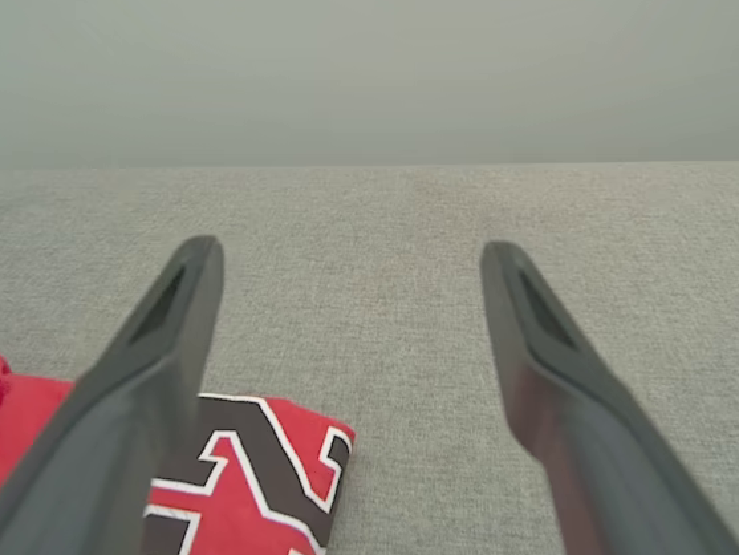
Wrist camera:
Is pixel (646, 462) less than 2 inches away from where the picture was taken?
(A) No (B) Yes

(A)

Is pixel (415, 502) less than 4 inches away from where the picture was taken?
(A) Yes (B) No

(B)

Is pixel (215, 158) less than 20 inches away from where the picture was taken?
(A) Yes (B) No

(B)

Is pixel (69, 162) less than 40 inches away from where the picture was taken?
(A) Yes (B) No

(A)

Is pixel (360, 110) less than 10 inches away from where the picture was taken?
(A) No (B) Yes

(A)

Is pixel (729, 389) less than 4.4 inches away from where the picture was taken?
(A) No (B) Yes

(A)

